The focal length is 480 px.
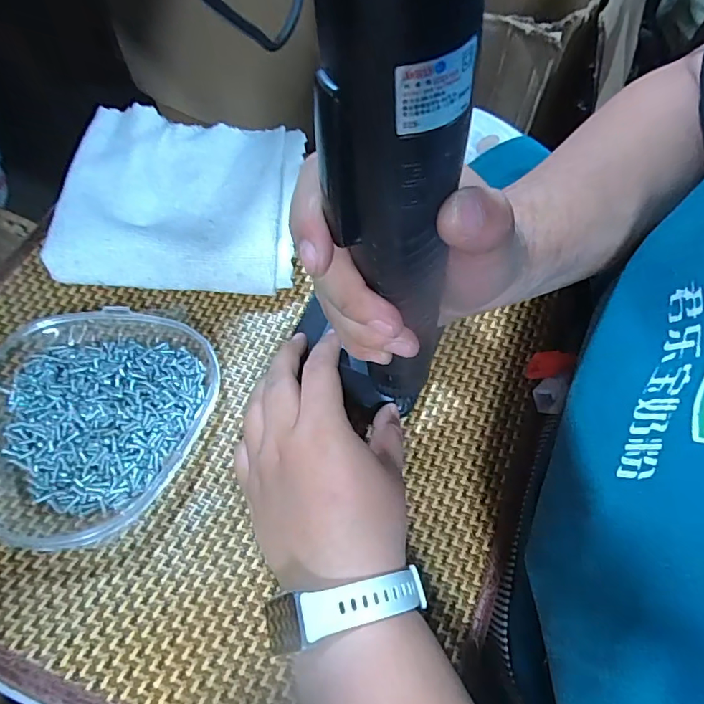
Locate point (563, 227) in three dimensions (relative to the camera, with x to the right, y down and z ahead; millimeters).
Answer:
(101, -60, 232)

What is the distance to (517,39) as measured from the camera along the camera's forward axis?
0.447 m

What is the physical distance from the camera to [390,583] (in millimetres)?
214

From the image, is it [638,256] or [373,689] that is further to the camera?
[638,256]

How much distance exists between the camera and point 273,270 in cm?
33.3

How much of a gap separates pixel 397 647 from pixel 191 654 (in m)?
0.113

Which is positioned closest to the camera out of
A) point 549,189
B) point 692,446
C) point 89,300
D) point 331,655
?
point 692,446

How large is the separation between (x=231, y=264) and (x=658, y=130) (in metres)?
0.266

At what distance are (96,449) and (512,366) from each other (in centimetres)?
26.7

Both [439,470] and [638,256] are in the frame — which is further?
[439,470]

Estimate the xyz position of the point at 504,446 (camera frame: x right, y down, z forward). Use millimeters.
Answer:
(95, 60, 303)

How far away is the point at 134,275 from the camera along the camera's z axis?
13.26 inches

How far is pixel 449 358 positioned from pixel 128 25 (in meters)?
0.611

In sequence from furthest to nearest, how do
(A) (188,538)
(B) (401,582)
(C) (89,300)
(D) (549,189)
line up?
(C) (89,300) → (A) (188,538) → (D) (549,189) → (B) (401,582)

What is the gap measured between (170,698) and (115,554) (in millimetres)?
78

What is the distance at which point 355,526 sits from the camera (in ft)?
0.731

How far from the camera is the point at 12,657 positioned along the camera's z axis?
237 mm

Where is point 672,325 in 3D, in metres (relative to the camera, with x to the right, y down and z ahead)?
(0.142, -0.012, 0.214)

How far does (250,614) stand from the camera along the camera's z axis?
0.253 meters

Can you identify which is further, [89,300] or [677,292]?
[89,300]

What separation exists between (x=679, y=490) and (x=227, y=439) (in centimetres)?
23.6

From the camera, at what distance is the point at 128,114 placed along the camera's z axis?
35.9 centimetres

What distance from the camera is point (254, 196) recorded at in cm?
34.9
